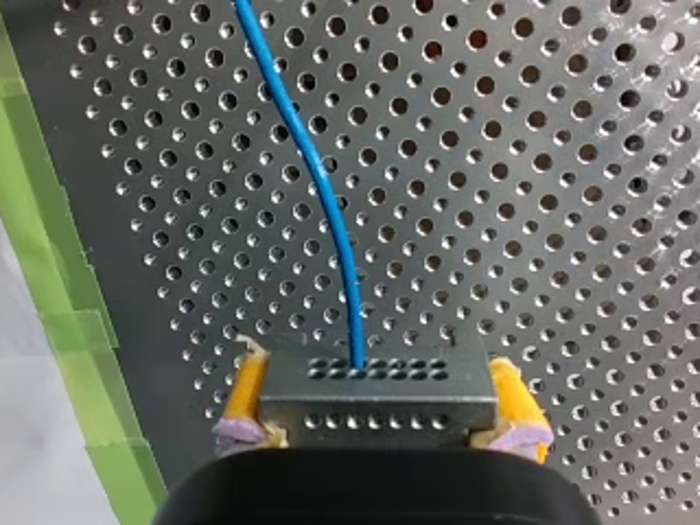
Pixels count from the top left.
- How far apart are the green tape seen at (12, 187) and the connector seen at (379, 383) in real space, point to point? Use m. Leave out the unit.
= 0.32
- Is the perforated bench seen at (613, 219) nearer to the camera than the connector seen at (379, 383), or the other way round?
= connector
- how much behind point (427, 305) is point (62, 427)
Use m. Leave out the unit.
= 0.07
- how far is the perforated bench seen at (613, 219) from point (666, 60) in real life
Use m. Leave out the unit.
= 0.07
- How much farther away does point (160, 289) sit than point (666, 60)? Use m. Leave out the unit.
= 0.09
